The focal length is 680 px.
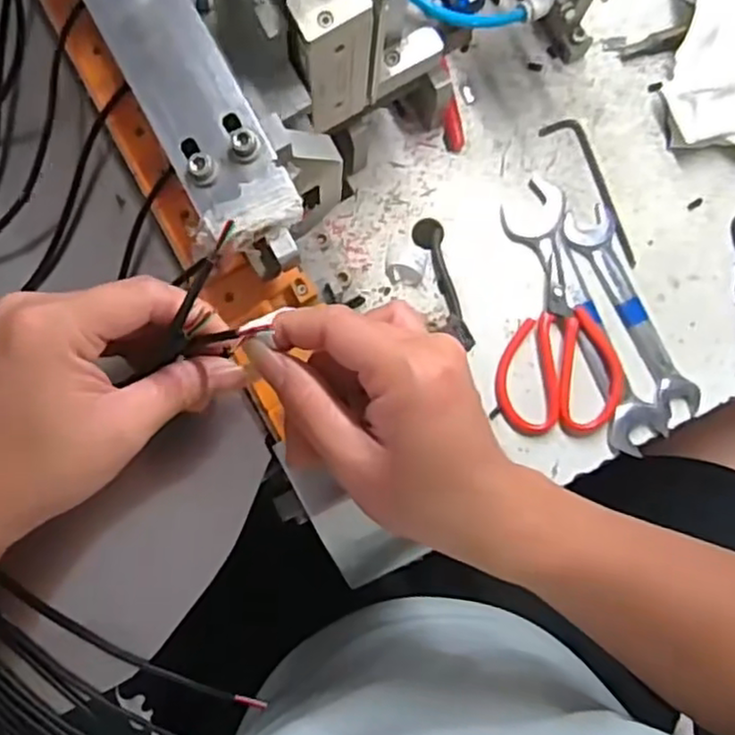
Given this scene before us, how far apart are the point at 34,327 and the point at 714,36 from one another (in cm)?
46.9

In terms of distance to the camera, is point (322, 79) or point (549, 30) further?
point (549, 30)

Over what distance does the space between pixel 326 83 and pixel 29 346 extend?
0.687 feet

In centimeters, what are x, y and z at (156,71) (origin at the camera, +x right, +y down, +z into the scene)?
(-9.0, -12.2, 29.2)

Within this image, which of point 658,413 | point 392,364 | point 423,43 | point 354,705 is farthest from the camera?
point 658,413

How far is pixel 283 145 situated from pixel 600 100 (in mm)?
310

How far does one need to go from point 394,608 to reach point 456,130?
0.34 metres

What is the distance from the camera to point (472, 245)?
50.8cm

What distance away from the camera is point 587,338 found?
495mm

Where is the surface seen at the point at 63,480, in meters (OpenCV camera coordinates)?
(-0.118, 0.044, 0.247)

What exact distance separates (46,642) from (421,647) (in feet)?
0.72

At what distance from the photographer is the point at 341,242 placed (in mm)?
501

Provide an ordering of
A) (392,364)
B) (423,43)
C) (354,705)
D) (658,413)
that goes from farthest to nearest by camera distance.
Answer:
(658,413) > (423,43) > (354,705) > (392,364)

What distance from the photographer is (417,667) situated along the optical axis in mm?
385

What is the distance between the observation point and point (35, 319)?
0.24m

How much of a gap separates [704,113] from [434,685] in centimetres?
40.1

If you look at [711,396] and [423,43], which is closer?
[423,43]

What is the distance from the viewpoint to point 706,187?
0.52 metres

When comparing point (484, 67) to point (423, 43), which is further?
point (484, 67)

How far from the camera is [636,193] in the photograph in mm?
517

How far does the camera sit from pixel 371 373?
0.879 feet

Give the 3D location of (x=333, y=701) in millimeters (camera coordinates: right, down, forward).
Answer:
(-19, 179, 348)

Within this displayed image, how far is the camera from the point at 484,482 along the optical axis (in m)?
0.28
